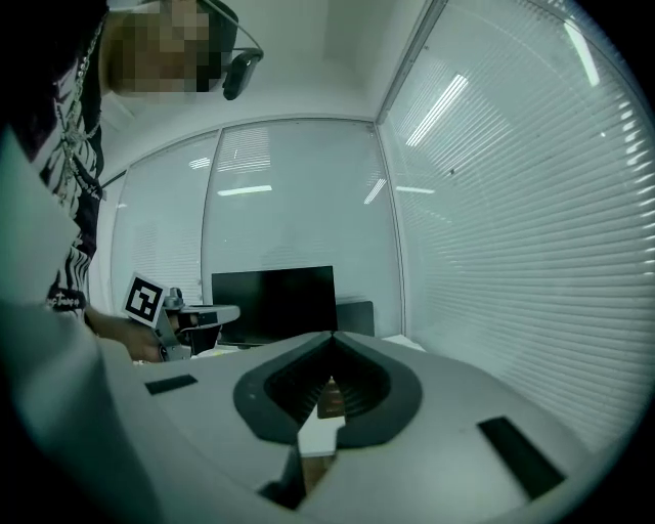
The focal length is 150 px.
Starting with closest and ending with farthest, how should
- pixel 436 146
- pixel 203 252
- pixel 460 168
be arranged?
pixel 460 168, pixel 436 146, pixel 203 252

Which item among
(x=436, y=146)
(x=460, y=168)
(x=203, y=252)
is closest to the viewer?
(x=460, y=168)

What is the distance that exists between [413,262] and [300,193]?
785mm

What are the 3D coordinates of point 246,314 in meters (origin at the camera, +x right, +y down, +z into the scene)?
(-0.395, 0.266, 0.657)

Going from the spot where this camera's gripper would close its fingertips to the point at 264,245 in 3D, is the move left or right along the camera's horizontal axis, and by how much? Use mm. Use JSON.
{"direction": "left", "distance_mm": 369}

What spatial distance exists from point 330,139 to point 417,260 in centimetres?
100.6

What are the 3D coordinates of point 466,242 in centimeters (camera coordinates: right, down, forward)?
(51.3, -6.2, 46.7)

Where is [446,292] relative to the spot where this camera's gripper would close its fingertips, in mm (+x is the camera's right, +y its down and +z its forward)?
(521, 94, 468)

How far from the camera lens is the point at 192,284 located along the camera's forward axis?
2.571 ft

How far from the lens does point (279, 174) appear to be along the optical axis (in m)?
0.894

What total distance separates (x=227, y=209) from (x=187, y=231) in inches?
12.92

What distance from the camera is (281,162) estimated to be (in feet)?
2.959

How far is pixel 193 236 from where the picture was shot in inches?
31.70

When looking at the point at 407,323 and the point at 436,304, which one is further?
the point at 407,323

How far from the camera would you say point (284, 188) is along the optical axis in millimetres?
889

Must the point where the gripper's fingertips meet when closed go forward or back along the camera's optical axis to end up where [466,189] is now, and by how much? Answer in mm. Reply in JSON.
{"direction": "forward", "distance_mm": 324}

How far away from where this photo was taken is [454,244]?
0.523 meters

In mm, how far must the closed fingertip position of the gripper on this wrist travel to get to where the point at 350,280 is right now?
798

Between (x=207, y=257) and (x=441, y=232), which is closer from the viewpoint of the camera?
(x=441, y=232)

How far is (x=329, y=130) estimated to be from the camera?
0.962m

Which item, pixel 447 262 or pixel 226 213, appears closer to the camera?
pixel 447 262

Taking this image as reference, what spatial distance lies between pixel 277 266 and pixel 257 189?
505 mm

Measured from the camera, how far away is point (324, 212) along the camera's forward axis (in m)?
0.902

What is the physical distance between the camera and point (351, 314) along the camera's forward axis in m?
0.834

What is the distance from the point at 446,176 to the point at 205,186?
139.1 centimetres

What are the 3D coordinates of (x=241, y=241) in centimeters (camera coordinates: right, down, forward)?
(-52.6, -10.5, 84.1)

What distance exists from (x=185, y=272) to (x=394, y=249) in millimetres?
1356
